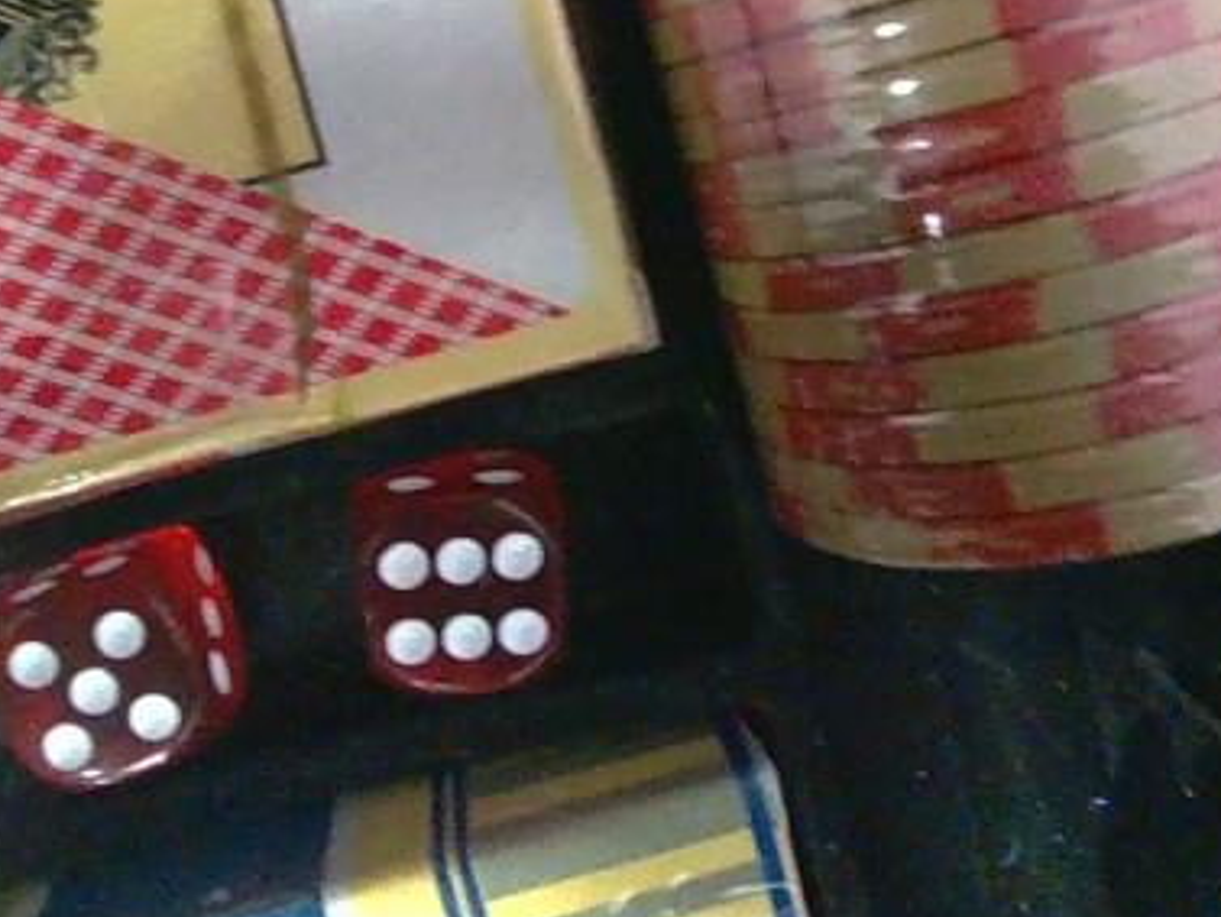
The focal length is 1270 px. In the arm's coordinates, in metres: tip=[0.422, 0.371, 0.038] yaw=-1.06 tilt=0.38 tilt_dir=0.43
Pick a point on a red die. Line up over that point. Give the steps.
Red die: pixel (114, 643)
Spot straight below the gripper: (506, 707)
Gap right in the image ≈ -0.030 m
Gap up in the image ≈ 0.006 m
Image right, in the arm's axes = (cos(yaw), sin(yaw)) = (cos(-1.06), sin(-1.06)) = (0.489, -0.872)
Image up, in the arm's axes = (-sin(yaw), cos(yaw)) = (0.872, 0.489)
Move = gap right × image right + gap up × image up = -0.030 × (0.489, -0.872) + 0.006 × (0.872, 0.489) = (-0.009, 0.029) m
Target = tip + move = (0.422, 0.371) + (-0.009, 0.029) = (0.413, 0.400) m
Distance to move = √((-0.009)² + 0.029²) = 0.030 m
Already lined up (within 0.02 m)? 0.030 ≥ 0.02, so no
